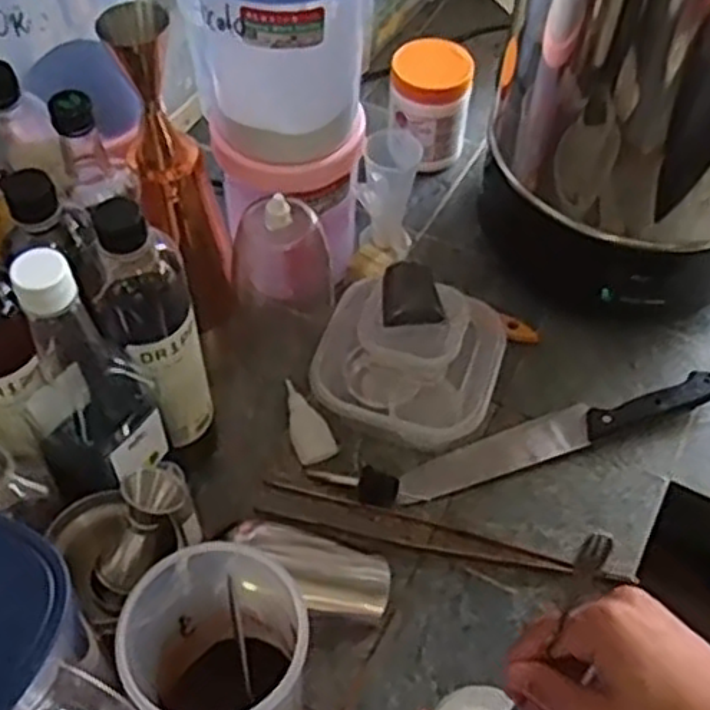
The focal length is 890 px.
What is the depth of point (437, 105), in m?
0.87
